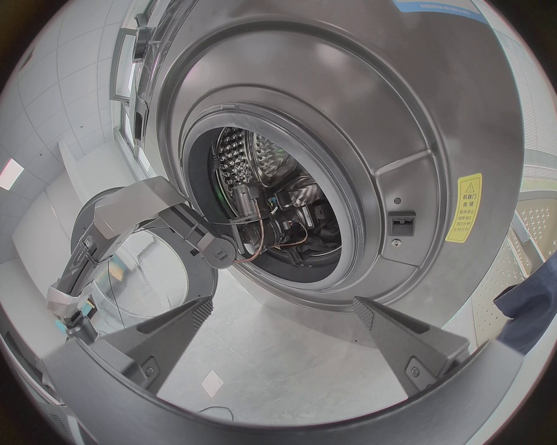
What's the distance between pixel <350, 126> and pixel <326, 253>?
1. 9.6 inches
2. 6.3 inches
1
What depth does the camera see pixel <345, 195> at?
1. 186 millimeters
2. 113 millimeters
2
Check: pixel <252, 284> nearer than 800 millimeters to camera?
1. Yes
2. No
1
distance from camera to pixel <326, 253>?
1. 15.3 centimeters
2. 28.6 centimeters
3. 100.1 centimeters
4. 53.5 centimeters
2
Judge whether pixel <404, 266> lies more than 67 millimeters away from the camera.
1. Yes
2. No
1
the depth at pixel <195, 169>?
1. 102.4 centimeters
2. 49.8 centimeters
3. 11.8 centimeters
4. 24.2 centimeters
4
